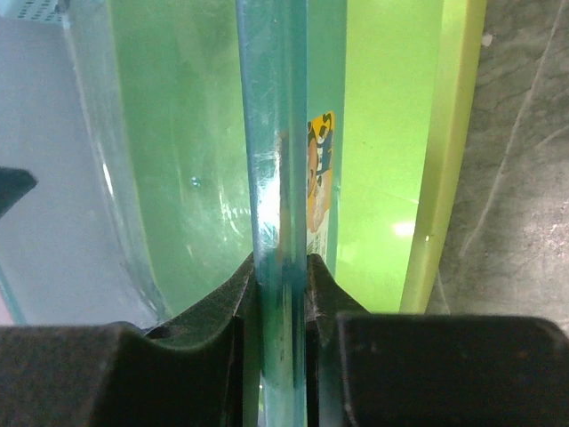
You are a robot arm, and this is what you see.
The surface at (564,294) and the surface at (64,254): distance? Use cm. 34.2 cm
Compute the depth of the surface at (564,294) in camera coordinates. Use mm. 192 mm
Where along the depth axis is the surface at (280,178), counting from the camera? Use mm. 102 mm
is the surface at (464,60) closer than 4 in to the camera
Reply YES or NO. NO
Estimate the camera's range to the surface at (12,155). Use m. 0.265 m
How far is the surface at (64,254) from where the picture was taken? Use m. 0.313 m
